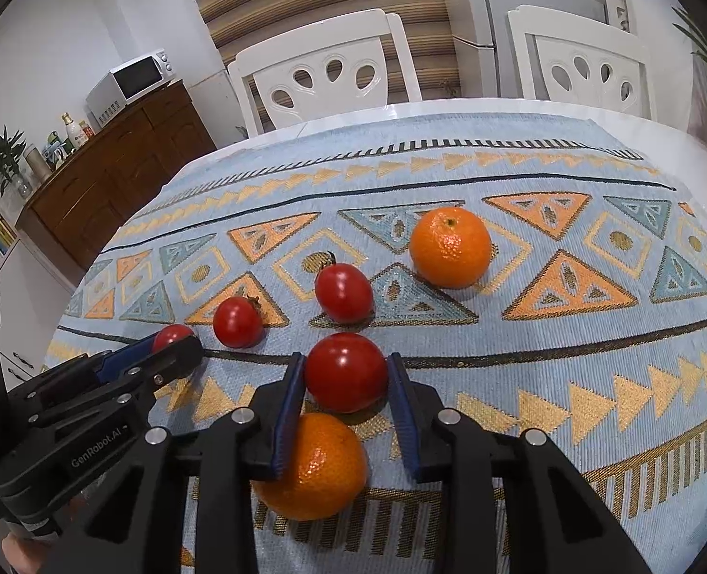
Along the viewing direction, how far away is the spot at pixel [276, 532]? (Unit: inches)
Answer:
3.6 in
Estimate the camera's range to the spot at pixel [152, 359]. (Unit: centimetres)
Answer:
11.8 cm
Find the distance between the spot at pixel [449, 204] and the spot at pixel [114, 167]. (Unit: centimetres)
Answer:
137.8 cm
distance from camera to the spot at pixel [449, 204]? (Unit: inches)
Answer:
7.1 in
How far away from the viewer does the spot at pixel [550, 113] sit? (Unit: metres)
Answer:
0.275 m
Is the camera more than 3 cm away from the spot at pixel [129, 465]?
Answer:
yep
